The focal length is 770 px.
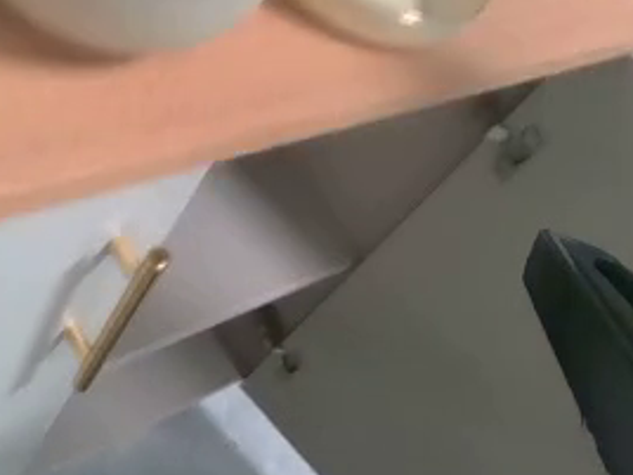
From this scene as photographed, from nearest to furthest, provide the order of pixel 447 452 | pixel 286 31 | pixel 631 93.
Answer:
pixel 286 31
pixel 631 93
pixel 447 452

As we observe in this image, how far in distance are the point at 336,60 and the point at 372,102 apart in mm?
28

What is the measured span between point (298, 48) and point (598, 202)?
0.41 m

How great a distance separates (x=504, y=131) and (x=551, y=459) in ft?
1.10

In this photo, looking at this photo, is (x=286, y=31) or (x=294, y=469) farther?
(x=294, y=469)

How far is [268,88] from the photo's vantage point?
32.8 cm

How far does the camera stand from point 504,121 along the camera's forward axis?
0.72 m

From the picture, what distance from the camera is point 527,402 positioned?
2.624ft

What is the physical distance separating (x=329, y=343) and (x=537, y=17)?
51.5 centimetres

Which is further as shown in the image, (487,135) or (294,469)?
(294,469)

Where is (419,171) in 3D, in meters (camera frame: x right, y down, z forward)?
(0.099, -0.064, 0.807)

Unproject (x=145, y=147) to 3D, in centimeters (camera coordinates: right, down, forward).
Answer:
(-6.0, -3.1, 26.9)

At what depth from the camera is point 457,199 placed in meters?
0.78

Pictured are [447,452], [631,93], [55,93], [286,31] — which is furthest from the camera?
[447,452]

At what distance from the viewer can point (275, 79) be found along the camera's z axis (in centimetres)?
33.6

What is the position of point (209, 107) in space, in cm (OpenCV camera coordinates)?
(-4.2, -5.0, 30.1)

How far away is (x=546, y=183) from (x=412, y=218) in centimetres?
15.3

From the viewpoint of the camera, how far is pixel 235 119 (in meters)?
0.30

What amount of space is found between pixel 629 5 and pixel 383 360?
17.41 inches

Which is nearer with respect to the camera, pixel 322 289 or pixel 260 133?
pixel 260 133

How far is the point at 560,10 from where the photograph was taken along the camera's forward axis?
54.6cm

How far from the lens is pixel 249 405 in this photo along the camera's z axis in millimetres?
1179

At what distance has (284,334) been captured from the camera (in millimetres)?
992
